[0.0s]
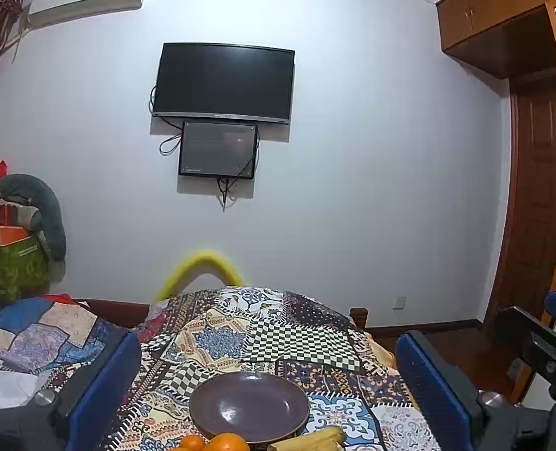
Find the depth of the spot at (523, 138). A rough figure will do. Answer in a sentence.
I'd say 1.7 m.
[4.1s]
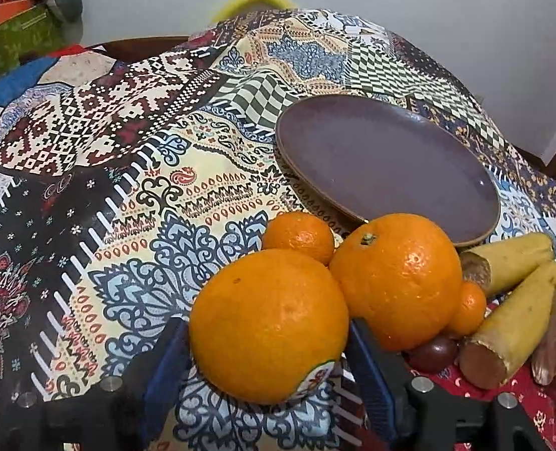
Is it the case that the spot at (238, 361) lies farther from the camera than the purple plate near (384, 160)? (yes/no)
No
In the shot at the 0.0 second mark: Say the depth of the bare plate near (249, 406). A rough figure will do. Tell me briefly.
Around 0.4 m.
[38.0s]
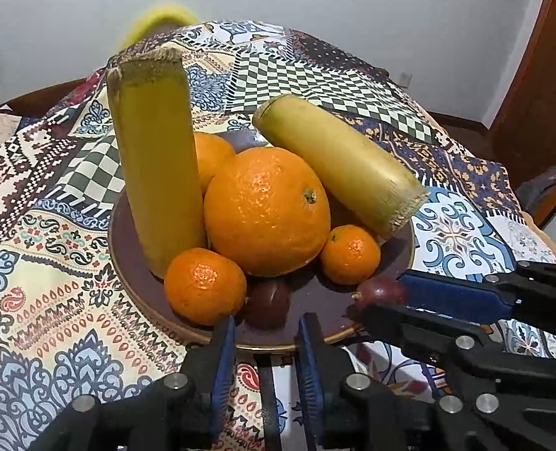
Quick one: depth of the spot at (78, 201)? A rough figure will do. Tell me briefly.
Close to 0.2 m.
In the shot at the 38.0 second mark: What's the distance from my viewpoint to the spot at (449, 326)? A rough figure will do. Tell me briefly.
Close to 0.1 m.
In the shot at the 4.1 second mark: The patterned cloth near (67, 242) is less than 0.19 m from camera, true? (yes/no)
Yes
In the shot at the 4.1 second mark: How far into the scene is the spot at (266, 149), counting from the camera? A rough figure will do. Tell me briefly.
Looks like 0.2 m.
